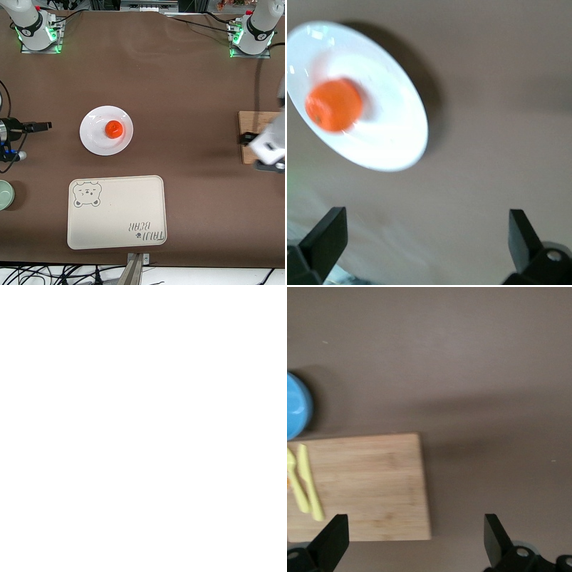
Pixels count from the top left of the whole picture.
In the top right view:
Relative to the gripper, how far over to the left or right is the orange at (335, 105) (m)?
Maybe 0.137 m left.
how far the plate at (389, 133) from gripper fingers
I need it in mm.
Close to 262 mm.
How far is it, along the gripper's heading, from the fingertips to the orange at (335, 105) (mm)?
208 mm along the approach axis.
